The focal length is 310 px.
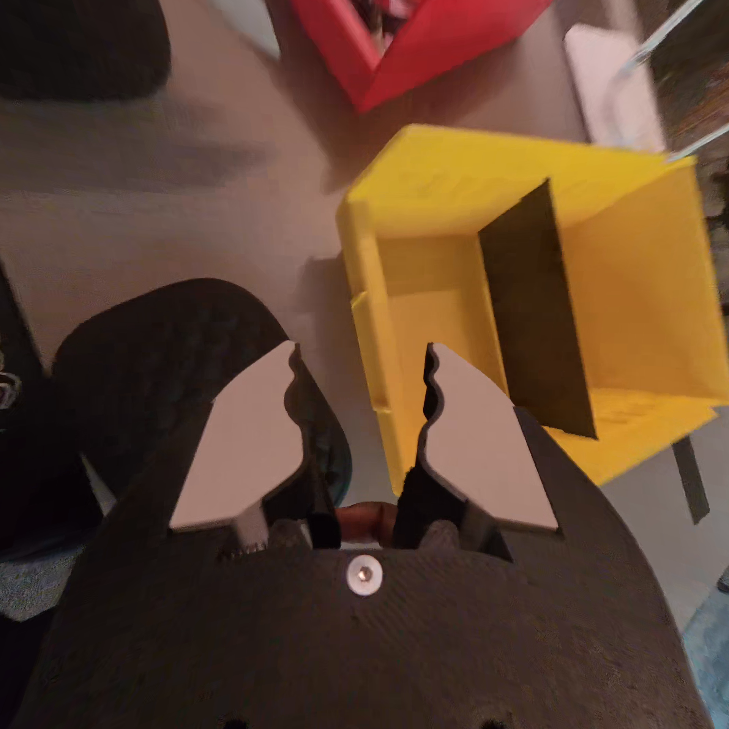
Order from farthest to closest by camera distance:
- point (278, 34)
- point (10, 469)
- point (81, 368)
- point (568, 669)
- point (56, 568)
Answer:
point (56, 568)
point (278, 34)
point (10, 469)
point (81, 368)
point (568, 669)

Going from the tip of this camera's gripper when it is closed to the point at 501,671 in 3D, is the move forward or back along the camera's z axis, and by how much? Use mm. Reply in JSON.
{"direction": "back", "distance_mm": 104}

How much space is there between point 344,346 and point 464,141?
0.15m

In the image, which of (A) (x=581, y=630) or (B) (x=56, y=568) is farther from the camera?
(B) (x=56, y=568)

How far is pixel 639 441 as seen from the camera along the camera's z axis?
0.22m

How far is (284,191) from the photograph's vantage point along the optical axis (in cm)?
22.9

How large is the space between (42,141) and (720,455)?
0.81m

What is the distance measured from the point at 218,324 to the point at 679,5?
3.12 meters

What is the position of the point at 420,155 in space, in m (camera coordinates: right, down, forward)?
(0.031, -0.114, 0.167)

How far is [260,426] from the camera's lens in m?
0.08

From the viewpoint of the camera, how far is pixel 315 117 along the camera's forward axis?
0.796 feet

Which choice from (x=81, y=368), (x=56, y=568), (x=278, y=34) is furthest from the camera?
(x=56, y=568)

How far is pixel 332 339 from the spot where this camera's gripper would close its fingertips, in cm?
9.5

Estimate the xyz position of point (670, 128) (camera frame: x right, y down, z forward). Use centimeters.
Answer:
(186.4, -143.6, 186.1)

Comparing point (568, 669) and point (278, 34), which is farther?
point (278, 34)

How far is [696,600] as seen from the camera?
40.9 cm

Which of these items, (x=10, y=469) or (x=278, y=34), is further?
(x=278, y=34)

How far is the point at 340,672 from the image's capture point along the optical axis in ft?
0.13

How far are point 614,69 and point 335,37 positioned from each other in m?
0.43

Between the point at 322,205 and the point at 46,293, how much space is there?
7.16 inches

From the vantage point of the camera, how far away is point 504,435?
0.268 feet

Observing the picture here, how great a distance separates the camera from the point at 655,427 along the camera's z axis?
23.8 cm

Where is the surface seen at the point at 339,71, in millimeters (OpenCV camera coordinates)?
(-19, -219, 228)

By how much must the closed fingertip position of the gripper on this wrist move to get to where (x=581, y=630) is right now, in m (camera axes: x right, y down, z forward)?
(0.032, 0.047, -0.100)

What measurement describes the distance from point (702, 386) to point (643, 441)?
0.12 metres

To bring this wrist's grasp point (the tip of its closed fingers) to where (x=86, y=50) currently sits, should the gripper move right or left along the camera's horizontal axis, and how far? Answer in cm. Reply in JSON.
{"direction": "left", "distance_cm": 15.7}

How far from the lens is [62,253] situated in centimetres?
17.6
